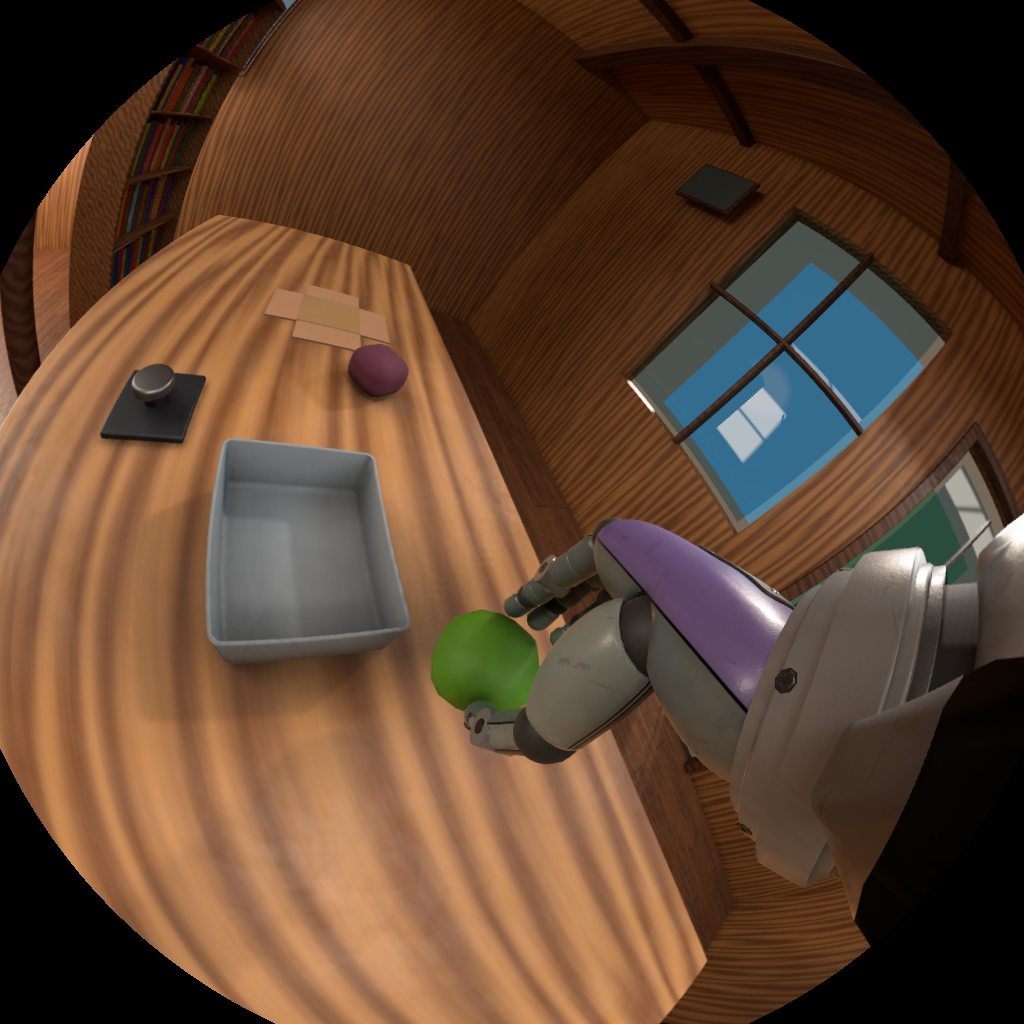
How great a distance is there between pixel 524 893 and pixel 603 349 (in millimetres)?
2546

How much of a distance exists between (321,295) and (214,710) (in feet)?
1.89

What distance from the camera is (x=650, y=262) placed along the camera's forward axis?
1.82m

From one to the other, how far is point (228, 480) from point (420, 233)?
3384 mm

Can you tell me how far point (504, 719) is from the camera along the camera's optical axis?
0.335 feet

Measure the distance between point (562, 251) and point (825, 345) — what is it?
2306 millimetres

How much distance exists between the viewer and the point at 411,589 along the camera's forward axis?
259 mm

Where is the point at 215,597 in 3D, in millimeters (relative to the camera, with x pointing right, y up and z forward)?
(-169, -49, 138)

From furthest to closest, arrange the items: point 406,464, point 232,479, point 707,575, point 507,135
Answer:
point 507,135 > point 406,464 > point 232,479 > point 707,575

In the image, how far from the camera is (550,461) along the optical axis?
2484 millimetres

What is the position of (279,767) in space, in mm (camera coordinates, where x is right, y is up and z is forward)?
(-135, -148, 124)

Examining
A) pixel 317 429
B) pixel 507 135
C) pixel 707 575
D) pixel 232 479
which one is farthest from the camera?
pixel 507 135

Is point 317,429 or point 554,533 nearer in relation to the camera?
point 317,429

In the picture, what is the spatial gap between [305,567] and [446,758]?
16.7cm

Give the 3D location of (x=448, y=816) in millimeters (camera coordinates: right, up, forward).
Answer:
(-43, -205, 161)

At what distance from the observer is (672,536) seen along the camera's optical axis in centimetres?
9.5

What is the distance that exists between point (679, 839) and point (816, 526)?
1857 mm

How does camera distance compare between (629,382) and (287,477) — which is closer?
(287,477)

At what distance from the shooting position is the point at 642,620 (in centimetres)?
7.4

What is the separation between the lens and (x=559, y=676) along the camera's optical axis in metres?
0.08

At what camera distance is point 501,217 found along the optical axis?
2.42 meters

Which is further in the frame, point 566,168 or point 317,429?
point 566,168

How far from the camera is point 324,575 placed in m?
0.22
